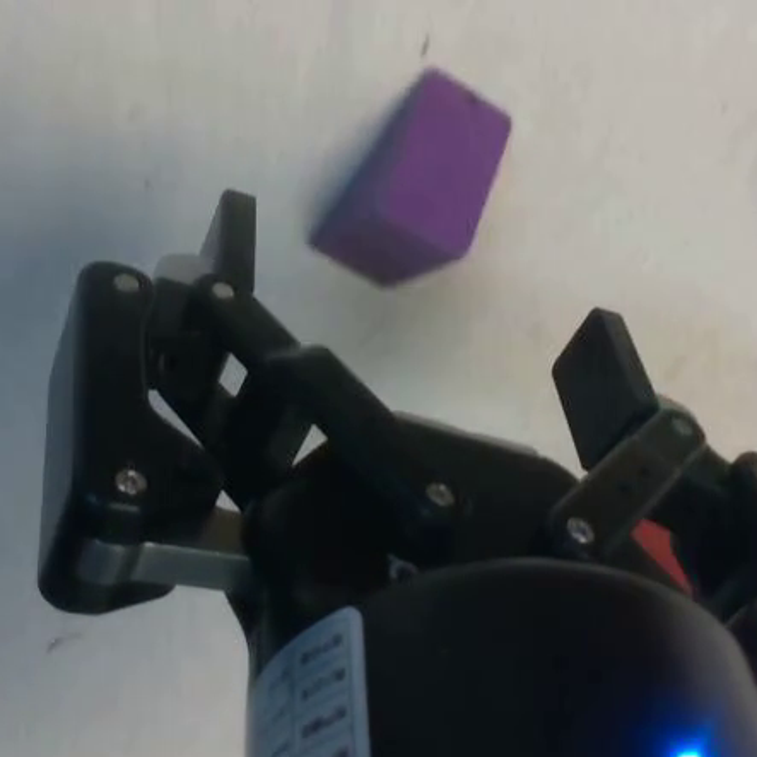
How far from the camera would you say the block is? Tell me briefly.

Roughly 261mm from the viewpoint.

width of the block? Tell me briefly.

roughly 36mm

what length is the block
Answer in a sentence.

It's 57mm long.

